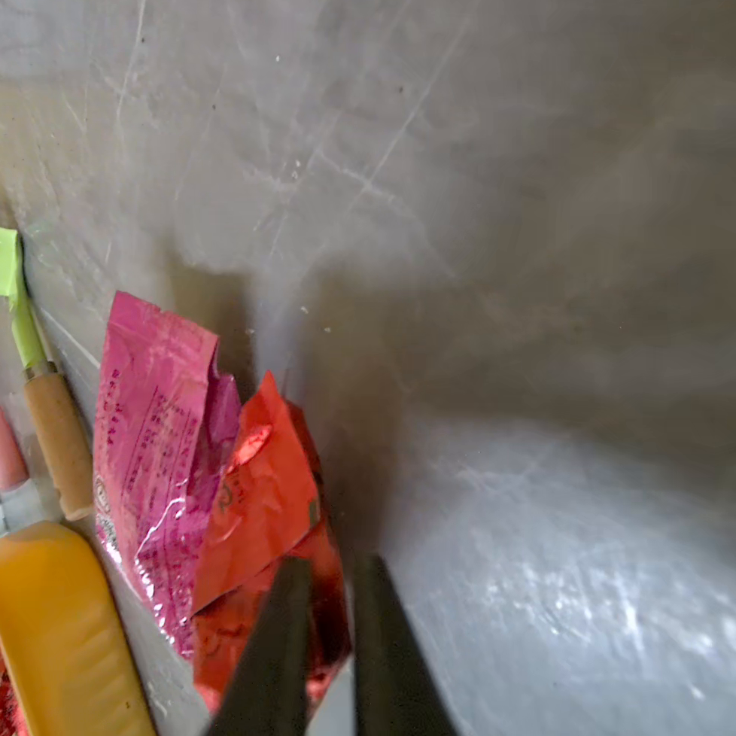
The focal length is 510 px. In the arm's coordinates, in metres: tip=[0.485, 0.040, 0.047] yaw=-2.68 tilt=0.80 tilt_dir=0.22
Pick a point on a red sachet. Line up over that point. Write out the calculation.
Red sachet: at (263, 488)
Spot straight below the gripper: (440, 482)
Error right in the picture ≈ -0.024 m
Error up in the picture ≈ 0.004 m
Picture right, in the arm's axes = (cos(yaw), sin(yaw)) = (cos(-2.68), sin(-2.68)) = (-0.895, -0.445)
Picture up, in the arm's axes = (-sin(yaw), cos(yaw)) = (0.445, -0.895)
Move = error right × picture right + error up × picture up = -0.024 × (-0.895, -0.445) + 0.004 × (0.445, -0.895) = (0.023, 0.007) m
Goal = tip + move = (0.485, 0.040) + (0.023, 0.007) = (0.508, 0.047) m
Distance to move = √(0.023² + 0.007²) = 0.024 m
Already lined up (within 0.02 m)? 0.024 ≥ 0.02, so no
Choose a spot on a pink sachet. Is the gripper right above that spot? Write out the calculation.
Pink sachet: at (155, 433)
Spot straight below the gripper: (440, 482)
Error right in the picture ≈ -0.083 m
Error up in the picture ≈ -0.009 m, after correcting for the viewing angle (in raw pixels, the point is above the landing spot)
Picture right, in the arm's axes = (cos(yaw), sin(yaw)) = (cos(-2.68), sin(-2.68)) = (-0.895, -0.445)
Picture up, in the arm's axes = (-sin(yaw), cos(yaw)) = (0.445, -0.895)
Move = error right × picture right + error up × picture up = -0.083 × (-0.895, -0.445) + (-0.009) × (0.445, -0.895) = (0.070, 0.045) m
Goal = tip + move = (0.485, 0.040) + (0.070, 0.045) = (0.555, 0.085) m
Distance to move = √(0.070² + 0.045²) = 0.083 m
Lined up (within 0.02 m)? 0.083 ≥ 0.02, so no
